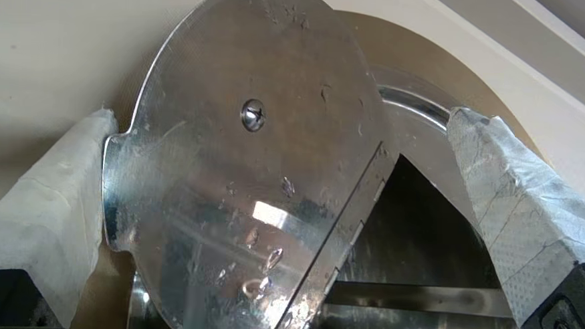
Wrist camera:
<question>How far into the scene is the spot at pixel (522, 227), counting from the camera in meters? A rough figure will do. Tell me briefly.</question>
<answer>Approximately 0.10 m.</answer>
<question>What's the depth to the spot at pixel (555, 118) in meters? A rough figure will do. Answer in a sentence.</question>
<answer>Its depth is about 0.32 m.</answer>
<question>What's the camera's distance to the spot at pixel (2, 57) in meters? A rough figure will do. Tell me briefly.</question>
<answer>About 0.15 m.</answer>
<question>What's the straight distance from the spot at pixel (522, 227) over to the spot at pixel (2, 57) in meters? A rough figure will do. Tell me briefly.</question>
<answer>About 0.18 m apart.</answer>
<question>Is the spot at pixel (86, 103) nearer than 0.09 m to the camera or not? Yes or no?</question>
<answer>No.</answer>
